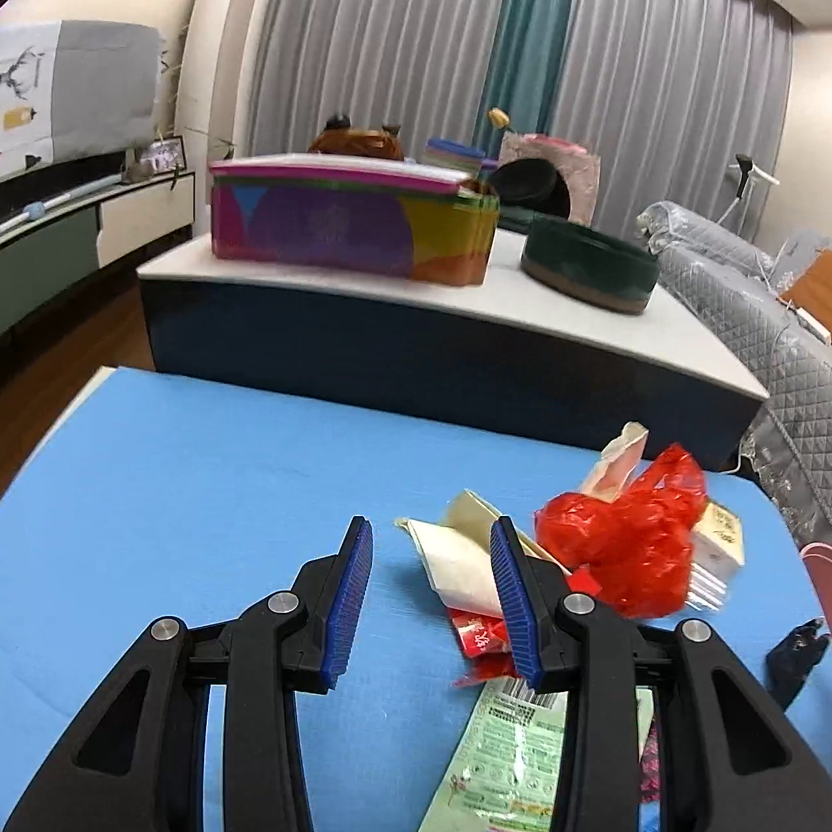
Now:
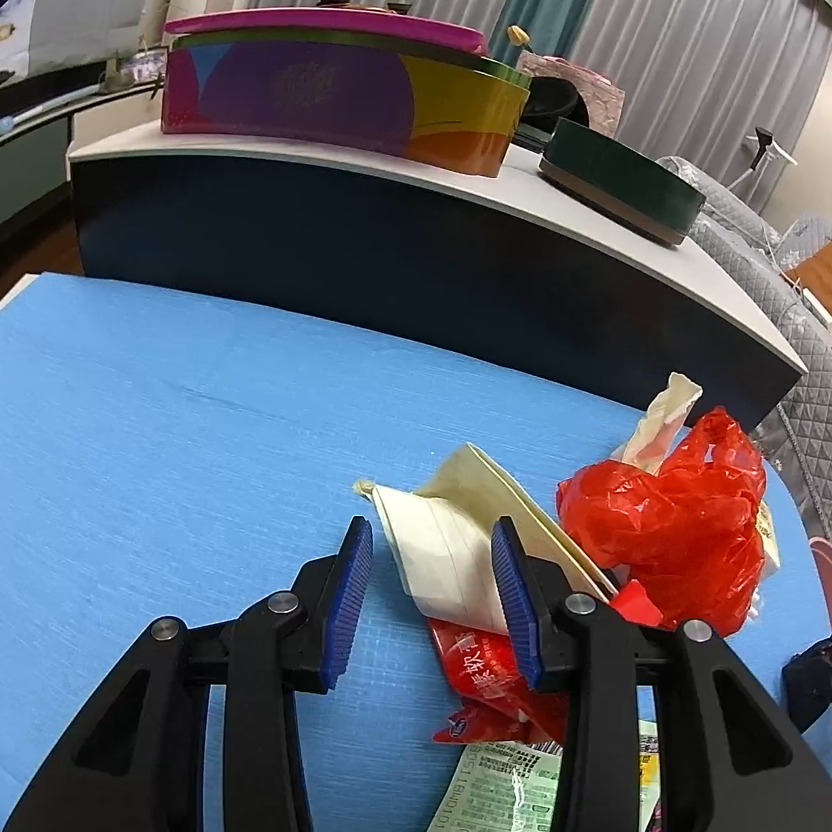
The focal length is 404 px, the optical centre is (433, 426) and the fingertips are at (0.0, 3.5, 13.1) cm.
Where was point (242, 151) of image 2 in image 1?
[284, 283]
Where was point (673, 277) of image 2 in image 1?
[629, 346]
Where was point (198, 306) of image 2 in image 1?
[252, 398]
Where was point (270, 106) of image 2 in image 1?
[301, 241]
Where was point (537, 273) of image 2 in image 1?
[518, 362]
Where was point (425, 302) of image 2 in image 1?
[433, 389]
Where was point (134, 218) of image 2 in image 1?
[198, 328]
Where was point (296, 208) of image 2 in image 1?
[330, 326]
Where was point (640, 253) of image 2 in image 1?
[602, 331]
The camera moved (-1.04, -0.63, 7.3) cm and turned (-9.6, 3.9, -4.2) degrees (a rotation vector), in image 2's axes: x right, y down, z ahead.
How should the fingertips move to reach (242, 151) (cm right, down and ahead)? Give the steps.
Same point in image 1: (284, 283)
Lens distortion: too large to triangulate
Depth by eye ~ 16.1 cm
Right of the camera ~ -10.3 cm
Down from the camera ~ -14.8 cm
From the fingertips = (right, down, depth) - fingertips = (-10.3, -14.8, 16.1) - (0.0, 3.5, 13.1) = (-10.3, -18.3, 3.0) cm
Between the fingers? no
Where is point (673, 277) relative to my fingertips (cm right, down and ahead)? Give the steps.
Same point in image 1: (629, 346)
Lens distortion: too large to triangulate
Depth by eye ~ 20.0 cm
Right of the camera ~ 14.5 cm
Down from the camera ~ -9.0 cm
From the fingertips = (right, down, depth) - fingertips = (14.5, -9.0, 20.0) - (0.0, 3.5, 13.1) = (14.5, -12.5, 6.9) cm
Between the fingers? no
